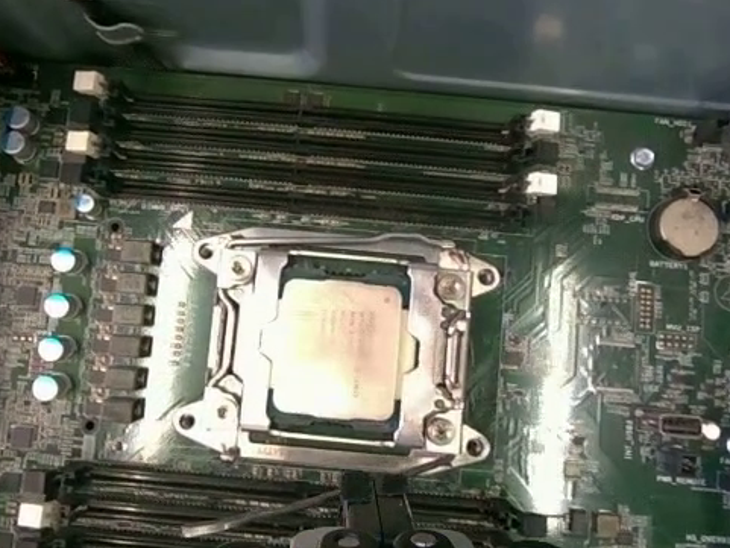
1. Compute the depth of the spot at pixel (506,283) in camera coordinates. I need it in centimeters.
around 20.5 cm
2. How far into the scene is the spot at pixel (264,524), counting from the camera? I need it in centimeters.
around 18.6 cm
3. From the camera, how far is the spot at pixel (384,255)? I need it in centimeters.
around 19.9 cm
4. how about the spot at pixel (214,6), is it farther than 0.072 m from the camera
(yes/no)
yes
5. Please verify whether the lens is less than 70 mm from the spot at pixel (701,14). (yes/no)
no
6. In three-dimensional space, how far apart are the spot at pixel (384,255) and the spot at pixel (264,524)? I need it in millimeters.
around 93 mm
